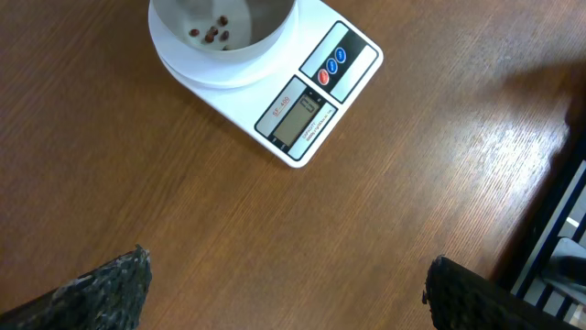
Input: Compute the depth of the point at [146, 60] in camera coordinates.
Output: approximately 12 inches
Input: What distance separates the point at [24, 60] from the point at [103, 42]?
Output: approximately 3 inches
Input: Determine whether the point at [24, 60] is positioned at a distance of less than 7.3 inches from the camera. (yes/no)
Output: no
